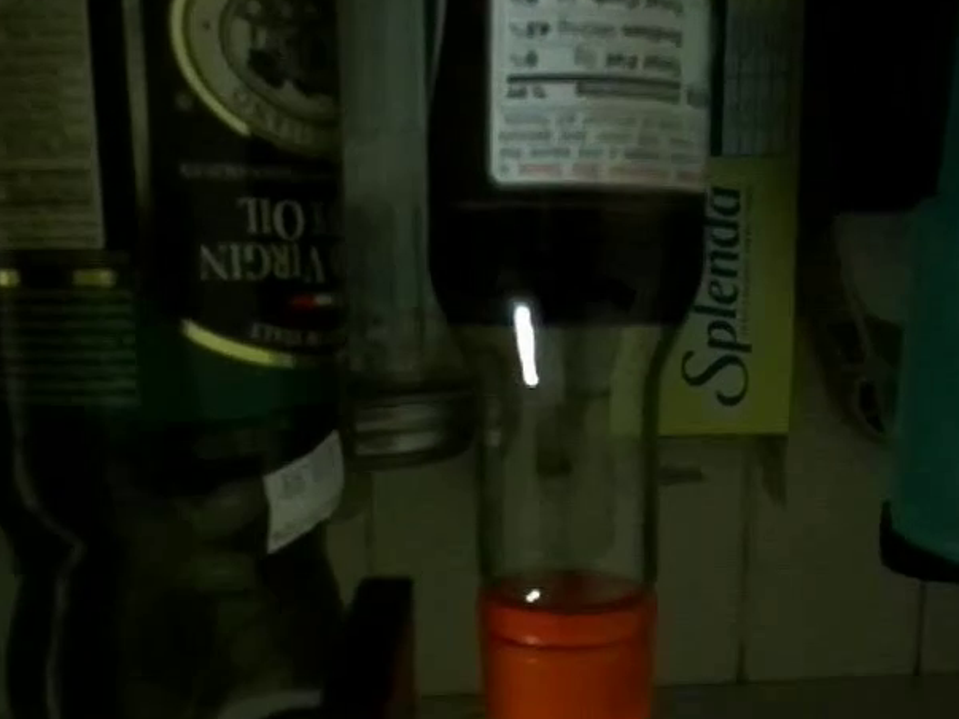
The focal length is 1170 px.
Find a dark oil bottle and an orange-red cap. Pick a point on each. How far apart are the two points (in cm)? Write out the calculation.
Dark oil bottle: pixel (126, 29), depth ≈ 17.9 cm
Orange-red cap: pixel (565, 638), depth ≈ 19.7 cm
Difference across the image ≈ 11.8 cm
Depth difference = 19.7 − 17.9 = 1.8 cm
Distance = √(difference across the image² + depth difference²) = √(11.8² + 1.8²) = 11.9 cm
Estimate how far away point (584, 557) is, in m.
0.197
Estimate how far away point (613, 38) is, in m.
0.173
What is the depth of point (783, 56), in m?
0.382
